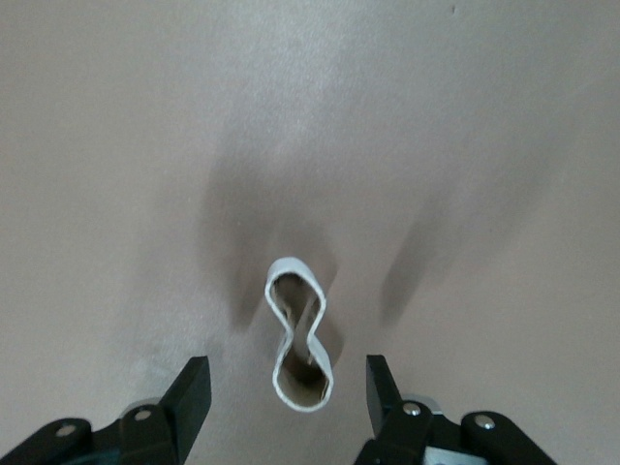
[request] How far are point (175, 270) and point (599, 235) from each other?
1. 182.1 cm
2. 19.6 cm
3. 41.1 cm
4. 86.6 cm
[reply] 2. 19.6 cm
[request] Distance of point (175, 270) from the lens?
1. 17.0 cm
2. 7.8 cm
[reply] 1. 17.0 cm
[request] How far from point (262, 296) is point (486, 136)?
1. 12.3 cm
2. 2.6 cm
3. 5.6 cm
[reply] 1. 12.3 cm
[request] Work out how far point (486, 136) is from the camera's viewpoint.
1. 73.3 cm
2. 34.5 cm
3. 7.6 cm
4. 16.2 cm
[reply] 4. 16.2 cm
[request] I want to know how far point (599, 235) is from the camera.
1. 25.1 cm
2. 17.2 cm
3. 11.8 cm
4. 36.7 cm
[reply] 2. 17.2 cm
